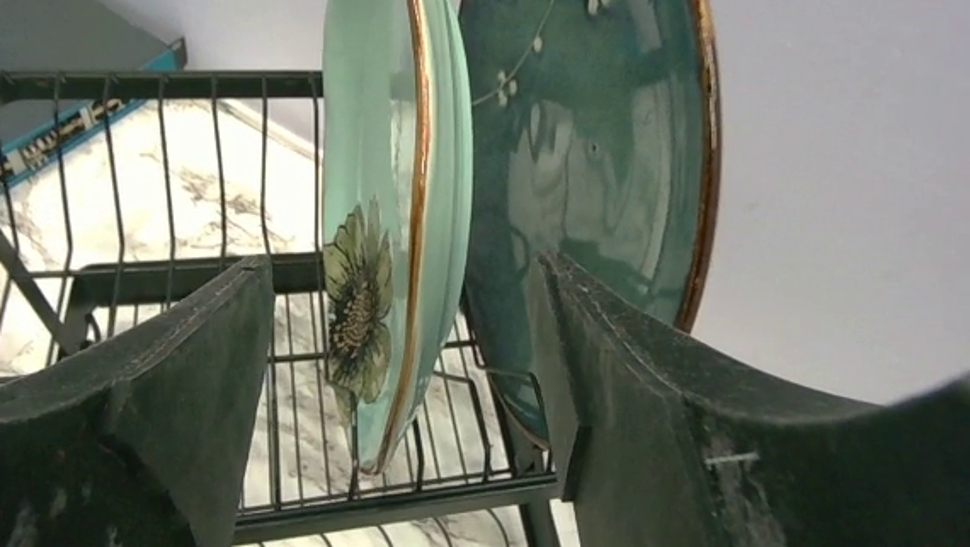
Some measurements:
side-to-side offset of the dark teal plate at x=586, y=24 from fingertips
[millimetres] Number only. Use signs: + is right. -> +61
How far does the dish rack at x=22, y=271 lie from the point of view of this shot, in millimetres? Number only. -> 329
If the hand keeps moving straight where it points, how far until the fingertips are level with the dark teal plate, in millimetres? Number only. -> 110
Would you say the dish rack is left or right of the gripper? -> left
